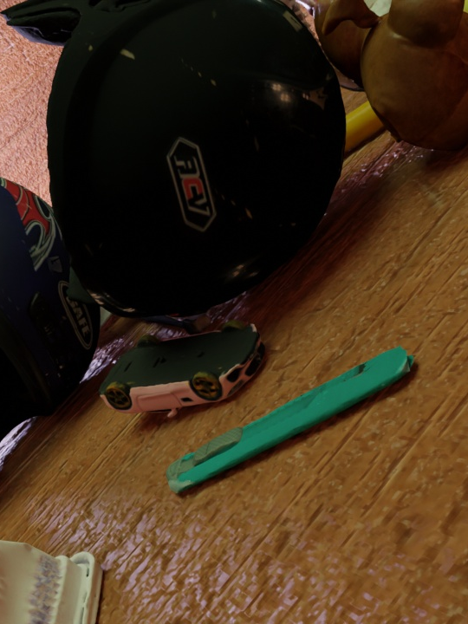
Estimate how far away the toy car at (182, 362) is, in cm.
50.1
